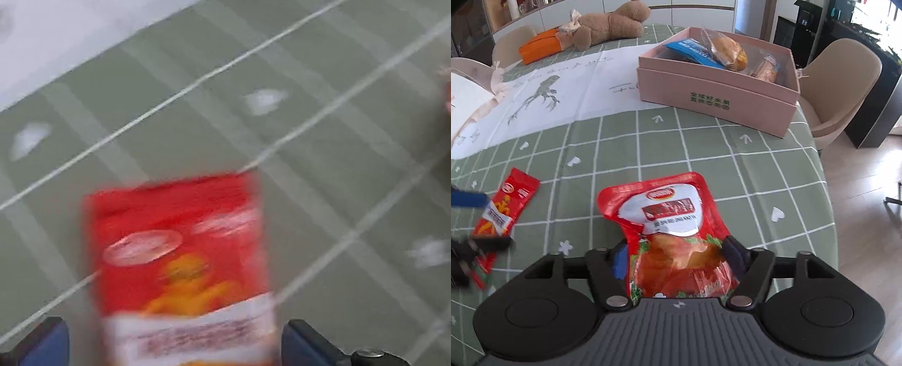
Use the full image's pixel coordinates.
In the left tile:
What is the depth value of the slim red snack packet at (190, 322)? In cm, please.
16.5
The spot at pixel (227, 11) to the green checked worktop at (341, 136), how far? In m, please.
0.098
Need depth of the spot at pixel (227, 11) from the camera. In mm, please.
267
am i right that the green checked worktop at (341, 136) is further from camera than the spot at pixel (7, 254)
yes
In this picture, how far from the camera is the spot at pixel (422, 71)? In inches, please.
9.9
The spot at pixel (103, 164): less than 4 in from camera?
no
